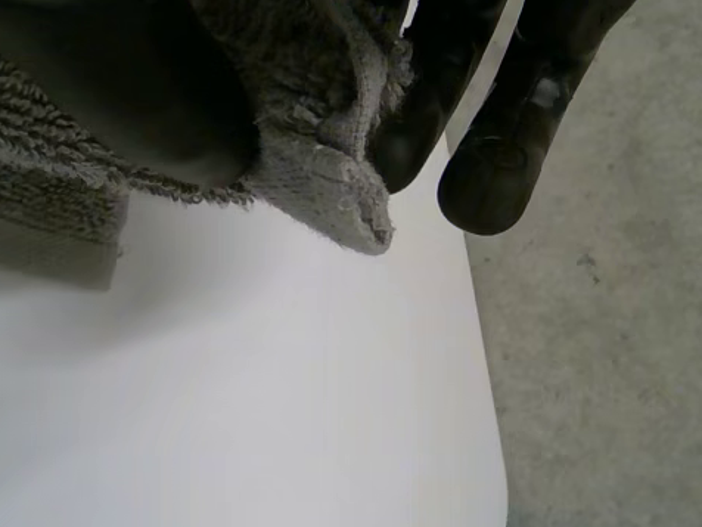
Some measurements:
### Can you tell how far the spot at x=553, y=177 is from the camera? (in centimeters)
54.4

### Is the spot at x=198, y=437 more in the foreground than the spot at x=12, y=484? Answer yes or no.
no

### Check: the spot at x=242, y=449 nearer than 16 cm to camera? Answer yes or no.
no

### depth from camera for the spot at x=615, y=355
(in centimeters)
54.1

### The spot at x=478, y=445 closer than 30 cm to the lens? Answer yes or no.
no

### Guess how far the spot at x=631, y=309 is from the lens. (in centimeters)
53.0

